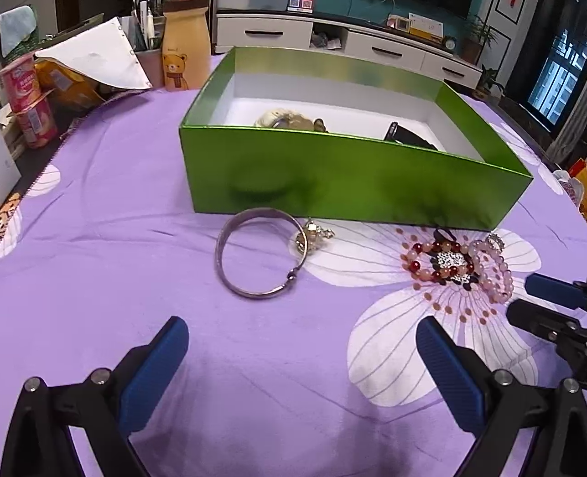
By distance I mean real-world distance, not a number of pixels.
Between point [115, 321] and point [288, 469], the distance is 130 millimetres.
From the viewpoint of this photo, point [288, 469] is 106 millimetres away.
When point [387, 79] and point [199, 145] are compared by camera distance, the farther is point [387, 79].
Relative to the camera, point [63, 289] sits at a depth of 144 millimetres.
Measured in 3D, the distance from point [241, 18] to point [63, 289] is 1797 millimetres.
